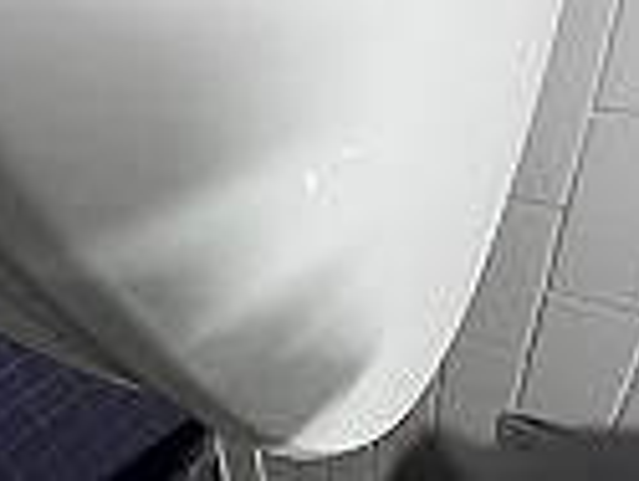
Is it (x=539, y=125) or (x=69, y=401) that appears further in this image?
(x=69, y=401)

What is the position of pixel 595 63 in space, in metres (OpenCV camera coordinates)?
(0.177, -0.113, 0.315)

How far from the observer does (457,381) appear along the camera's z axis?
50.8cm

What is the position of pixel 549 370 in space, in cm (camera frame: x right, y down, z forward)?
(21.2, 12.1, 44.2)

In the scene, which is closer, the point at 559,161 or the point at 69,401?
the point at 559,161

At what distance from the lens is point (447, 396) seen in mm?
528

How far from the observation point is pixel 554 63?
326mm

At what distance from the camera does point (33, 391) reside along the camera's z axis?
1.810 ft

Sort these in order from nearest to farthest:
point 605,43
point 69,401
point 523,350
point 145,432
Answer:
1. point 605,43
2. point 523,350
3. point 69,401
4. point 145,432

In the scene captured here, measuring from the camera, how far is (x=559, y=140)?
1.139 ft

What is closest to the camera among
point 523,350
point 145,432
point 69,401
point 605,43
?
point 605,43

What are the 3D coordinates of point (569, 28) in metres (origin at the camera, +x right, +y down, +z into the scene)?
(0.160, -0.137, 0.315)

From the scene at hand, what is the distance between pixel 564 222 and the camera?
0.374 m

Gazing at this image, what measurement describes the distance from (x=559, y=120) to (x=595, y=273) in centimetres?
12.6

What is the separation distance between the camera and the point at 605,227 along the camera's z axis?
0.358 meters

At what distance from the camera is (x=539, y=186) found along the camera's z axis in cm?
36.9

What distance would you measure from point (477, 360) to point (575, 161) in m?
0.224

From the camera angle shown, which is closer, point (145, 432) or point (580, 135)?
point (580, 135)

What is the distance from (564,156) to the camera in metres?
0.350

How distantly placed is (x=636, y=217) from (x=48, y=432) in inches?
27.35

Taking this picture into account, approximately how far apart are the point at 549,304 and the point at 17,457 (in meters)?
0.647

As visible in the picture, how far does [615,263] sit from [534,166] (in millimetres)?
95
